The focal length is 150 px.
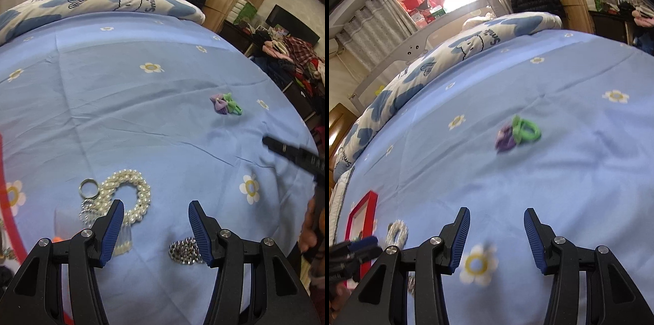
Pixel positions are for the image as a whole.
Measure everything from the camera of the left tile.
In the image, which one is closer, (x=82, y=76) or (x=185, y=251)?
(x=185, y=251)

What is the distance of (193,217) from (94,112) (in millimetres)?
192

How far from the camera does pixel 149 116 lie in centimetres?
22.6

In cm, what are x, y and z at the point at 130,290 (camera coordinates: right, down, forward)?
(-3.1, 13.1, 11.5)

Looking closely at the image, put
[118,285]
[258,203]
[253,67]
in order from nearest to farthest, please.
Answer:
[118,285] → [258,203] → [253,67]

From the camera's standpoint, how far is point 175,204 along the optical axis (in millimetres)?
174

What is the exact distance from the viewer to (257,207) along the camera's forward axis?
195mm

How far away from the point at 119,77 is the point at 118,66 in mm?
48

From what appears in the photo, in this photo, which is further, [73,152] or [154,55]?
[154,55]

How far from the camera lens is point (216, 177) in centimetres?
20.6

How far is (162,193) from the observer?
177 mm

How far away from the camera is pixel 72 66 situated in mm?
234

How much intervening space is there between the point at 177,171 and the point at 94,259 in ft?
0.490

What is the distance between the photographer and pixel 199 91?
11.68 inches

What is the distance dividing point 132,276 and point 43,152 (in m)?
0.181

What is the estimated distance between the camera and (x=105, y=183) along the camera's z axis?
156mm

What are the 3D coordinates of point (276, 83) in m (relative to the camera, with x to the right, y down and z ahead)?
(1.188, -0.817, 1.119)
